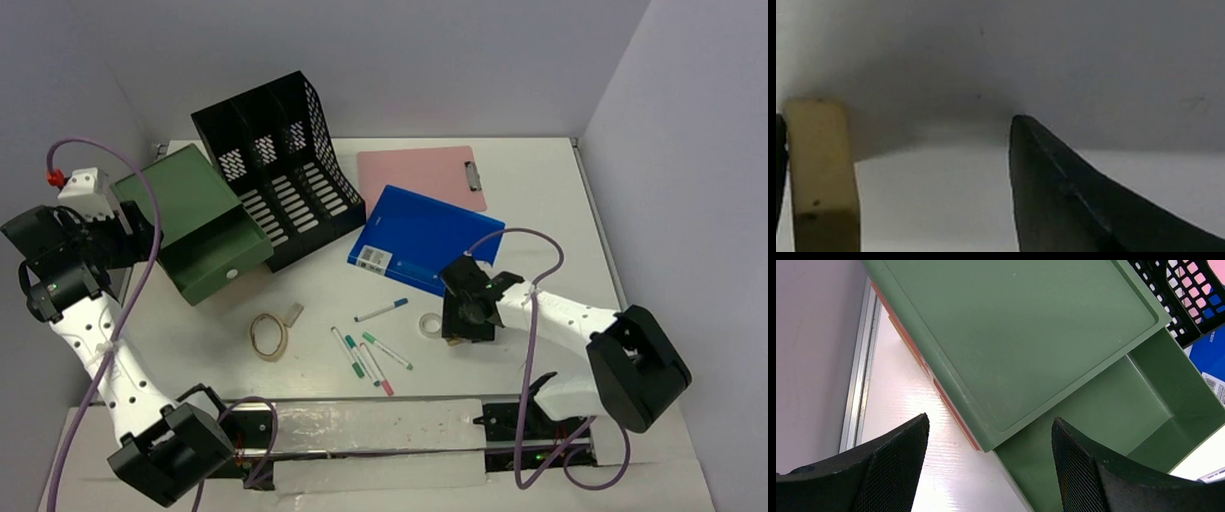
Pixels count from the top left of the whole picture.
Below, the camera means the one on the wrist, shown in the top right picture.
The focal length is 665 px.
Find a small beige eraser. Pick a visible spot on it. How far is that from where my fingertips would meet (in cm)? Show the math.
Where the fingertips would meet: at (894, 130), depth ≈ 14.9 cm
Small beige eraser: at (823, 190), depth ≈ 13.0 cm
Ahead = object depth - fingertip depth = 13.0 - 14.9 = -1.9 cm
Right of the fingertips ≈ -1.3 cm
Down from the fingertips ≈ 0.9 cm
Distance = √(ahead² + right² + down²) = √((-1.9)² + (-1.3)² + 0.9²) = 2.5 cm
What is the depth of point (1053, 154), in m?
0.114
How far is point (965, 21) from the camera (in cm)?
13.3
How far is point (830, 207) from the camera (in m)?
0.127
